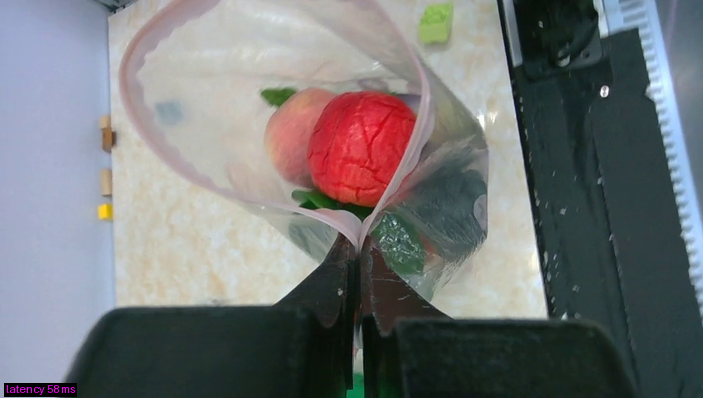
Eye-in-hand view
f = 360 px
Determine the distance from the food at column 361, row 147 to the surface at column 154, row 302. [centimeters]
58.6 cm
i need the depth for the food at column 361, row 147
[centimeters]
18.2 cm
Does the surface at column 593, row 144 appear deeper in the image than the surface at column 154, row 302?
no
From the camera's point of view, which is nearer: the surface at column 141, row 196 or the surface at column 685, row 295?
the surface at column 685, row 295
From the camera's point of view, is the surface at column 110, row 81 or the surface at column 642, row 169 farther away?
the surface at column 110, row 81
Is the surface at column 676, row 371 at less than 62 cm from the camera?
yes
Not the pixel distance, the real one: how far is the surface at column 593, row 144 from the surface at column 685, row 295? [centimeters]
15.5 cm
